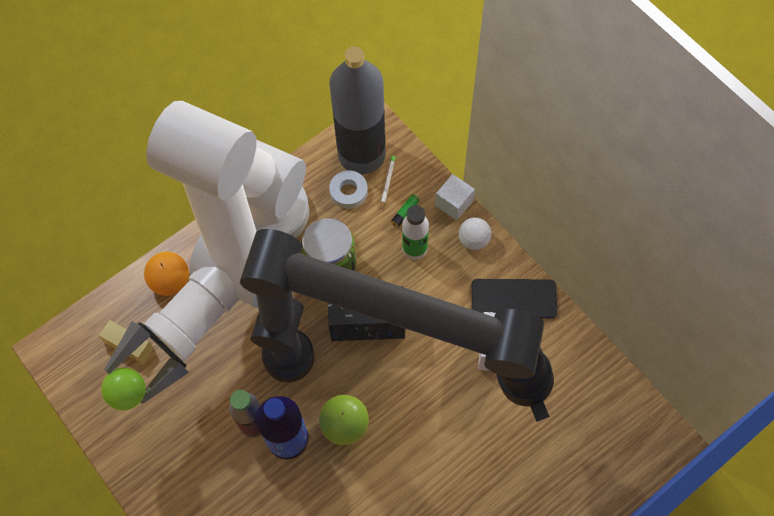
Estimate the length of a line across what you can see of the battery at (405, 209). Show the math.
Actual size ≈ 6.8 cm
Opposite edges: (393, 225), (416, 196)
Size in the image = √((416 - 393)² + (225 - 196)²) = 37 px
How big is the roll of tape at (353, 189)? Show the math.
Actual size ≈ 6.6 cm
Opposite edges: (330, 189), (367, 189)
Size in the image = 367 - 330 = 37 px
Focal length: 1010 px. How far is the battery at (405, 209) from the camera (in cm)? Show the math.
Depth = focal length · actual size / size in the image = 1010 · 6.8 / 37 = 185.6 cm
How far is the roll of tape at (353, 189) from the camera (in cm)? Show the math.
Depth = focal length · actual size / size in the image = 1010 · 6.6 / 37 = 180.2 cm
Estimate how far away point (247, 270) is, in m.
1.29
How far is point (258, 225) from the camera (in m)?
1.76
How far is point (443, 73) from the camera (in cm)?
289.6
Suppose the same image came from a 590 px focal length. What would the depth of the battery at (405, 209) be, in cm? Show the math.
Depth = focal length · actual size / size in the image = 590 · 6.8 / 37 = 108.4 cm
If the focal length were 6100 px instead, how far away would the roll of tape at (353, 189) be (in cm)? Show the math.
Depth = focal length · actual size / size in the image = 6100 · 6.6 / 37 = 1088.1 cm
